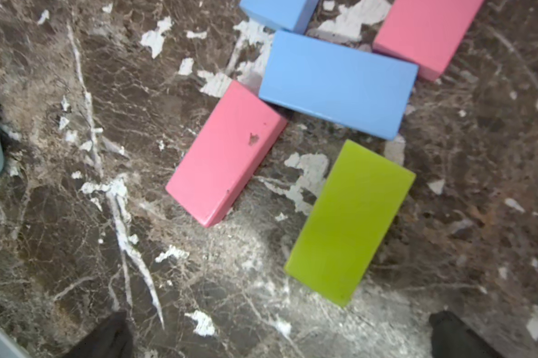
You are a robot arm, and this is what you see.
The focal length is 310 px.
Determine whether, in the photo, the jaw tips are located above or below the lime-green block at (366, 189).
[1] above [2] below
2
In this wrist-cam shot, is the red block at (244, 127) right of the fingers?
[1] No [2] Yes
1
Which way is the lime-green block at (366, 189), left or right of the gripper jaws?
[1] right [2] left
1
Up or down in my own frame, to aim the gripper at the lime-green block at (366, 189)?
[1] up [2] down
1
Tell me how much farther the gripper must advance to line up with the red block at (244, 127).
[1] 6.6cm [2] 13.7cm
1
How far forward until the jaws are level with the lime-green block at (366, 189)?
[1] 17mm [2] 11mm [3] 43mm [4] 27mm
3
